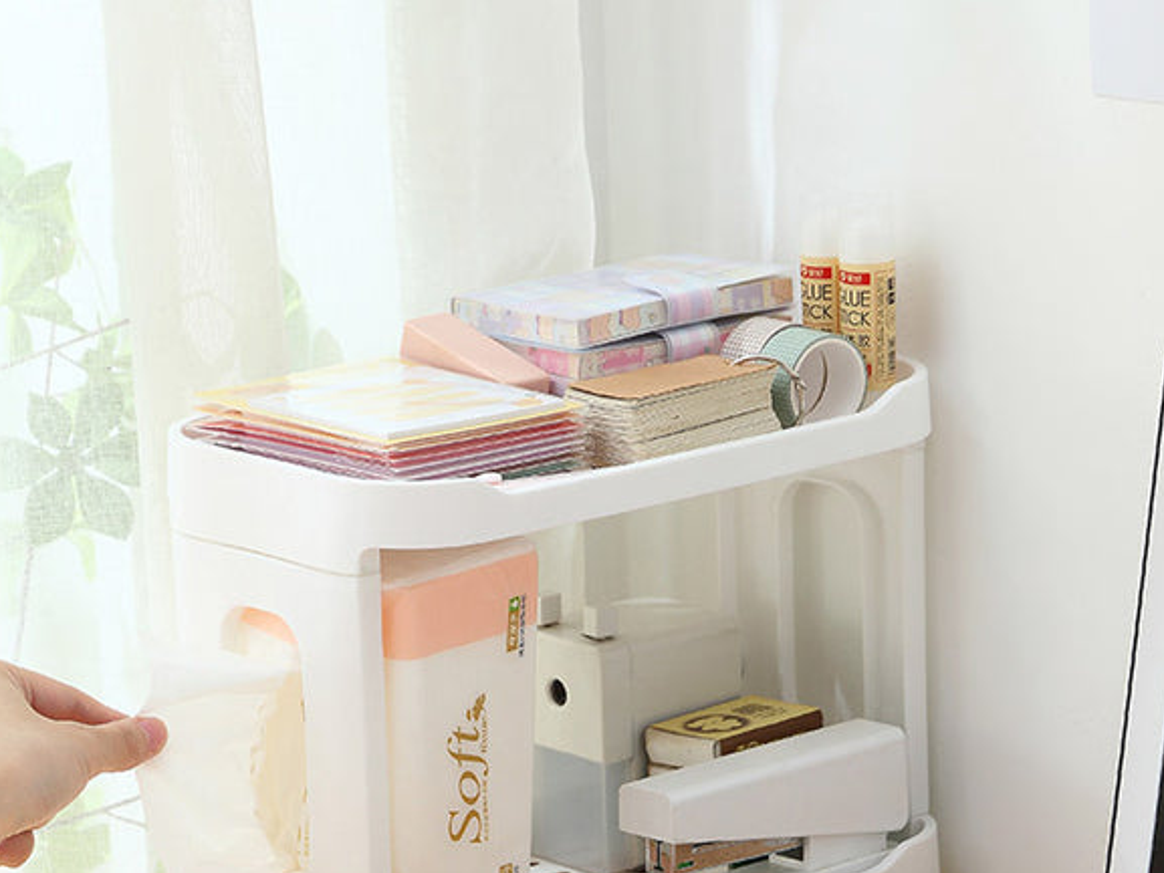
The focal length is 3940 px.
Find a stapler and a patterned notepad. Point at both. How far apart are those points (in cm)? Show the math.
Stapler: at (777, 801), depth ≈ 164.4 cm
Patterned notepad: at (626, 299), depth ≈ 162.7 cm
Gap across the image ≈ 21.7 cm
Depth gap = 164.4 - 162.7 = 1.7 cm
Total distance = √(gap across the image² + depth gap²) = √(21.7² + 1.7²) = 21.8 cm
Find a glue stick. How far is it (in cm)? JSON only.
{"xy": [868, 293], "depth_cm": 163.9}
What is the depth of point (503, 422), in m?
1.543
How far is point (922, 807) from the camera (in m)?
1.703
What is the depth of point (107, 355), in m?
1.659
